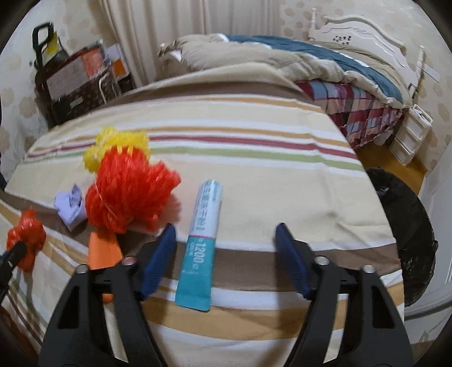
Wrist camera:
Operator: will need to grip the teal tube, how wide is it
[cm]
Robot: About 2.0 cm
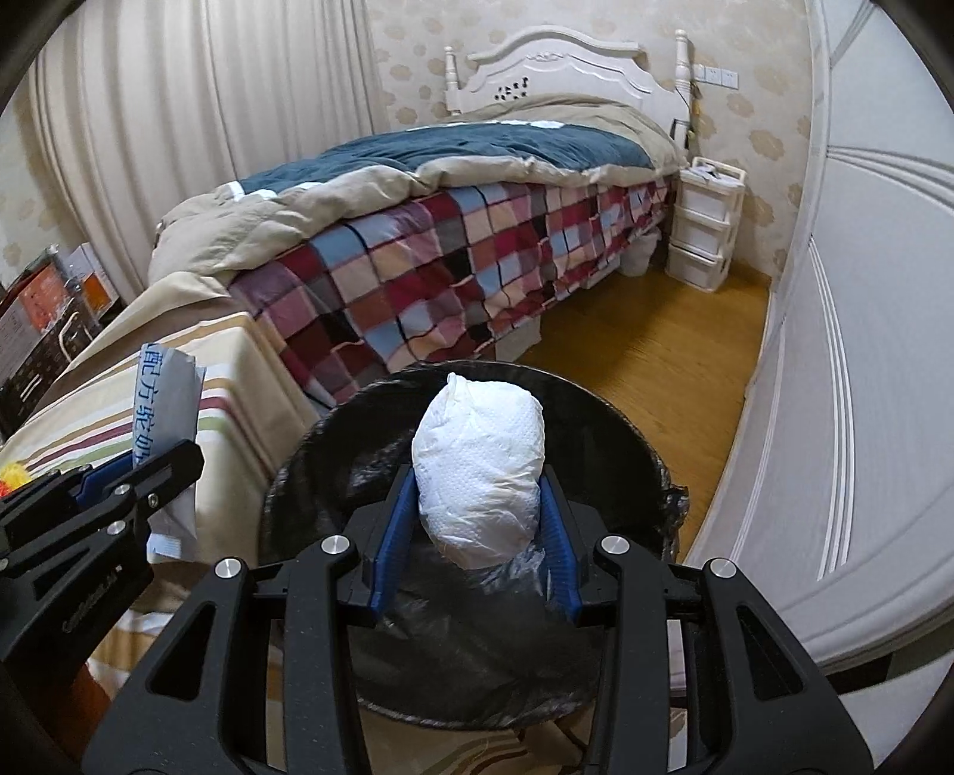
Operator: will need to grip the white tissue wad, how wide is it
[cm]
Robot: About 3.9 cm
